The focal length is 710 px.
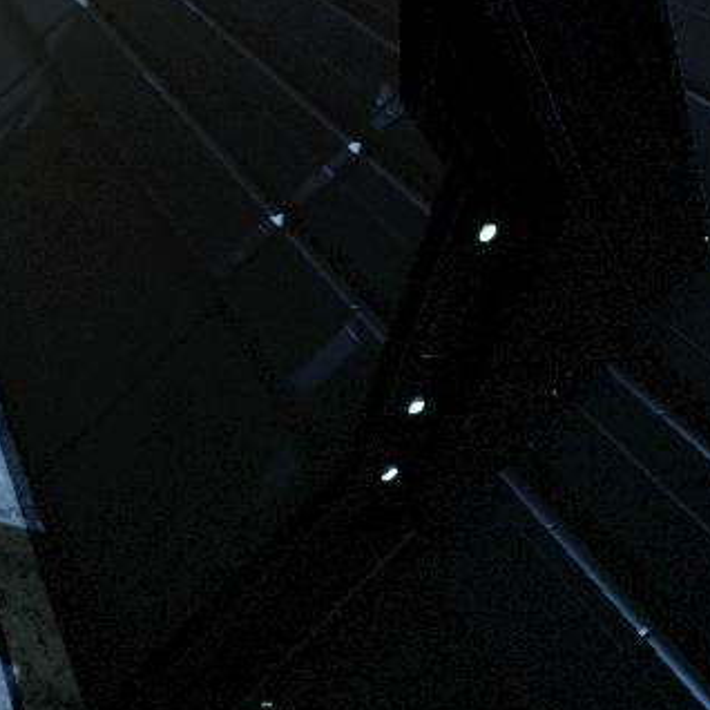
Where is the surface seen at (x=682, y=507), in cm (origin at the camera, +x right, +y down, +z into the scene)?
(178, 83, 367)

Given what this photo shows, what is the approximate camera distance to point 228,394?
604cm

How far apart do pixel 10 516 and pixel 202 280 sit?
93.0 inches

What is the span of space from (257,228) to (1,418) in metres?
2.97

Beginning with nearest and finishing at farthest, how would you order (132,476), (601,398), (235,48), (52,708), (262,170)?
(601,398) → (52,708) → (132,476) → (262,170) → (235,48)

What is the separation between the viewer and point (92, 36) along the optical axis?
9.47m

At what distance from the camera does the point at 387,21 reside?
6.81 metres

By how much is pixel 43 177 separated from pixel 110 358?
3.19 meters

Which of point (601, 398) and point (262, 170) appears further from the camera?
point (262, 170)

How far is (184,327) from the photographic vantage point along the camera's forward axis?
21.8 feet

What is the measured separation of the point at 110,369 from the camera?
22.6ft

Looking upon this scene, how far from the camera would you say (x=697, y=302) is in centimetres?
406

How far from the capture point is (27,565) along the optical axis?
597 cm

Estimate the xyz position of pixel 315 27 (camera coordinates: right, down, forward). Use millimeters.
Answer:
(-358, -3336, 7254)

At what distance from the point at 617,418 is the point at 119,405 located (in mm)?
4331

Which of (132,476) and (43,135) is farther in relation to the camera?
(43,135)

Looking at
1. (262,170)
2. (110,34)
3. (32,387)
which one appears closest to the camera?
(262,170)

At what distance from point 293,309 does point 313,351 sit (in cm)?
47

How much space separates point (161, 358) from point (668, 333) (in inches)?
172

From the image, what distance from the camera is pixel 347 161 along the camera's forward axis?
6291 mm

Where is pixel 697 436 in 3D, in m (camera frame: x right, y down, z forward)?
(1.96, 0.47, 3.82)

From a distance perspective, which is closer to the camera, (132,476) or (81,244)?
(132,476)

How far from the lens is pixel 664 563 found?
11.9 feet
